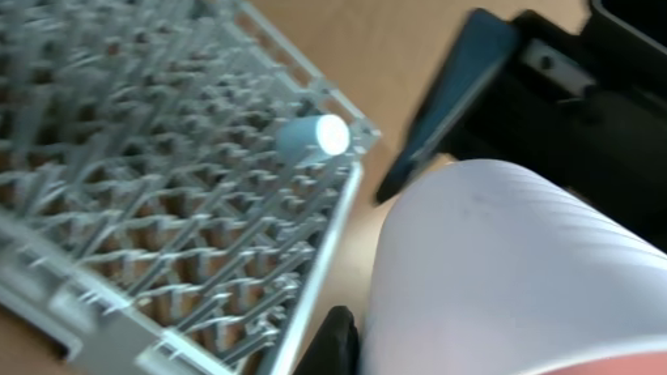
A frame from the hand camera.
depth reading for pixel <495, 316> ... 0.051 m
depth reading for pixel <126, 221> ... 0.425 m
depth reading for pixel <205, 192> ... 0.506 m
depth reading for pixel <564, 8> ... 0.709 m
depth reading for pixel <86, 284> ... 0.286 m
